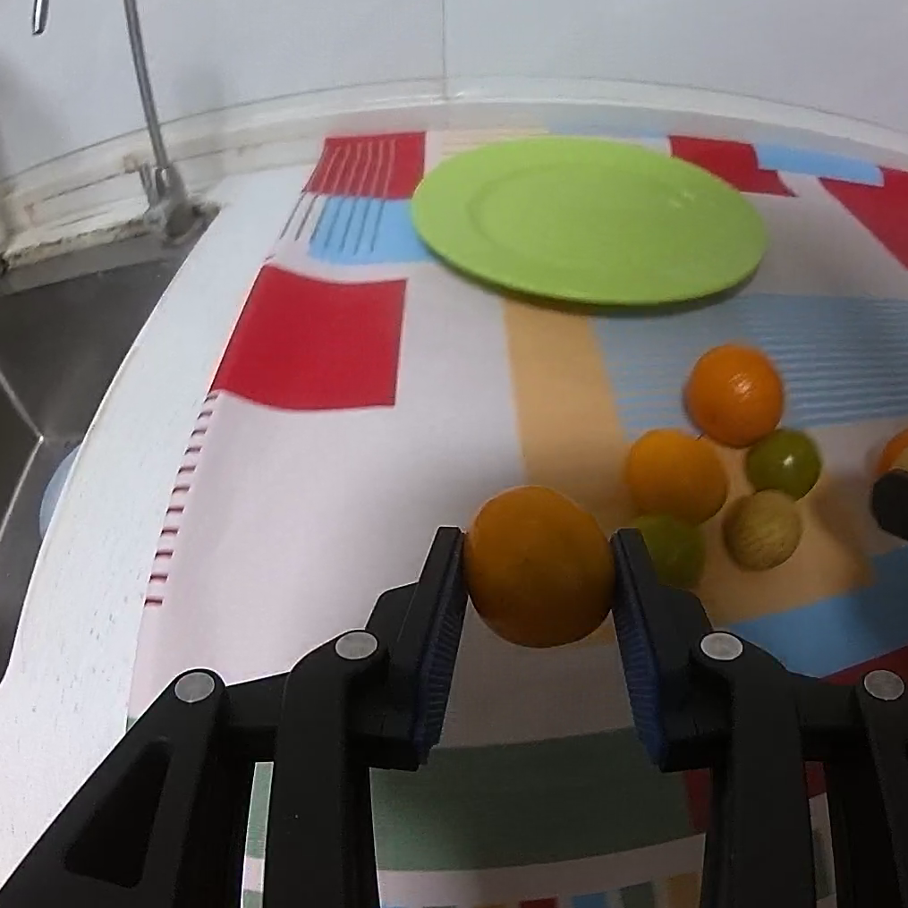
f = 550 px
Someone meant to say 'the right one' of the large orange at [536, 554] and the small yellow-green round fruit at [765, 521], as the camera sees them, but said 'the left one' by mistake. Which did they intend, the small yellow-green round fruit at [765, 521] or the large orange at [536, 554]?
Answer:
the small yellow-green round fruit
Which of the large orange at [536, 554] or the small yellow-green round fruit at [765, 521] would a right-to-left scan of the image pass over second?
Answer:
the large orange
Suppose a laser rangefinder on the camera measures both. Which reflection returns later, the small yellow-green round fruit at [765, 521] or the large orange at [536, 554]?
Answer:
the small yellow-green round fruit
